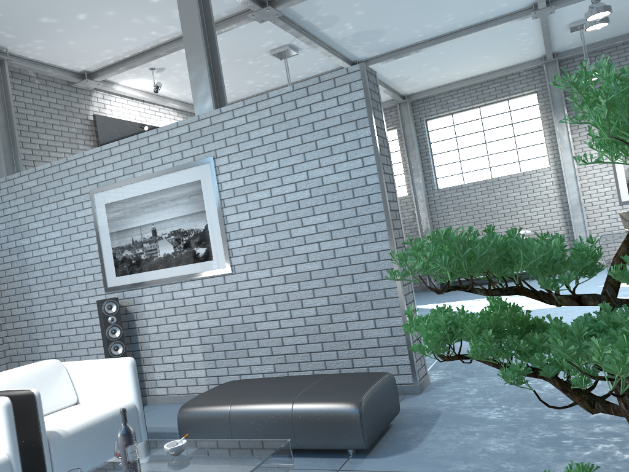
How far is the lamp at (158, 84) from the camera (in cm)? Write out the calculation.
Edges: (157, 68), (154, 93)
True size: about 34.2 cm
Apparent size = sqrt((157 - 154)^2 + (93 - 68)^2) = 25 px
Focal length: about 540 px
Depth = focal length * true size / apparent size = 540 * 34.2 / 25 = 738.7 cm
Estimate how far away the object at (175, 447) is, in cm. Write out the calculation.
Edges: (163, 446), (187, 441)
True size: about 11.6 cm
Apparent size = sqrt((187 - 163)^2 + (446 - 441)^2) = 25 px
Depth = focal length * true size / apparent size = 540 * 11.6 / 25 = 250.6 cm
